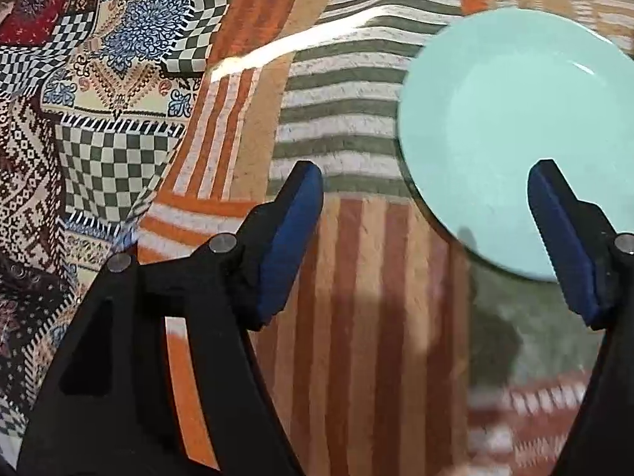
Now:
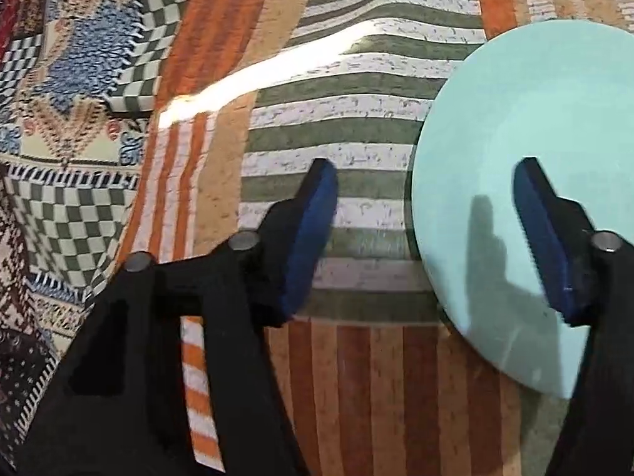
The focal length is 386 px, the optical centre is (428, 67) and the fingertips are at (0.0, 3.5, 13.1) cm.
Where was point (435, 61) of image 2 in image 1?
[423, 34]
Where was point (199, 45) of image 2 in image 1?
[246, 22]
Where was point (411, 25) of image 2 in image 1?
[408, 10]
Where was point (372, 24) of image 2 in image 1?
[380, 9]
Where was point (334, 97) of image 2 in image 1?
[351, 54]
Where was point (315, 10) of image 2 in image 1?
[337, 0]
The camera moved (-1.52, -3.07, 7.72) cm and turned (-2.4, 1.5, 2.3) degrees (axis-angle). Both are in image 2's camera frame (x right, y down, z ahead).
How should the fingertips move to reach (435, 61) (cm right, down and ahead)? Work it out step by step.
In image 1: (423, 34)
Lens distortion: small
Corrected for the turn = (423, 34) rotated by (2.4, -1.5, -2.3) degrees = (411, 18)
Shift in y = 18 − 61 = -43 px
Pixels from centre = 18 − 67 = -49 px
Depth = (focal length × move down − pixels from centre × move ahead) / shift = (386 × (-3.07) − (-49) × 7.72) / (-43) = (-1185.02 − (-378.28)) / (-43) = -806.74 / (-43) = 18.8 cm
Right of the camera = (x − centre x) × depth / focal length = (435 − 428) × 18.8 / 386 = 0.3 cm
Down from the camera = (y − centre y) × depth / focal length = (61 − 67) × 18.8 / 386 = -0.3 cm
Offset = (right, down, depth) − fingertips = (0.3, -0.3, 18.8) − (0.0, 3.5, 13.1) = (0.3, -3.8, 5.7) cm
Is that point where the fingertips would close? no
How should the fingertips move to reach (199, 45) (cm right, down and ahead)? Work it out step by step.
In image 1: (246, 22)
Lens distortion: large, but it has little effect on this depth
Corrected for the turn = (246, 22) rotated by (2.4, -1.5, -2.3) degrees = (230, 13)
Shift in y = 13 − 45 = -32 px
Pixels from centre = 13 − 67 = -54 px
Depth = (focal length × move down − pixels from centre × move ahead) / shift = (386 × (-3.07) − (-54) × 7.72) / (-32) = (-1185.02 − (-416.88)) / (-32) = -768.14 / (-32) = 24.0 cm
Right of the camera ≈ -16.4 cm
Down from the camera ≈ -1.6 cm
Offset = (right, down, depth) − fingertips = (-16.4, -1.6, 24.0) − (0.0, 3.5, 13.1) = (-16.4, -5.1, 10.9) cm
Is that point where the fingertips would close? no
